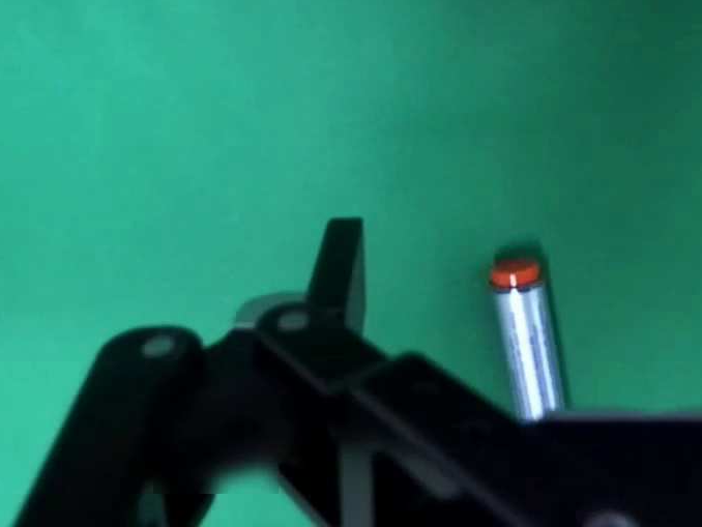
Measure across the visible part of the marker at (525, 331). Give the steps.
Physical span ≈ 1.9 cm
Opposite edges: (502, 336), (555, 327)
Apparent span = √((555 - 502)² + (336 - 327)²) = 54 px
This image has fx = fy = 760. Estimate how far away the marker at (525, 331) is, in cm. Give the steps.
Depth = focal length × physical span / apparent span = 760 × 1.9 / 54 = 26.7 cm
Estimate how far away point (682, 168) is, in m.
0.270
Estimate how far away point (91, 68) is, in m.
0.268
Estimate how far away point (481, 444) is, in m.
0.083
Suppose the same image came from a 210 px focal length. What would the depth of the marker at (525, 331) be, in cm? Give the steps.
Depth = focal length × physical span / apparent span = 210 × 1.9 / 54 = 7.4 cm
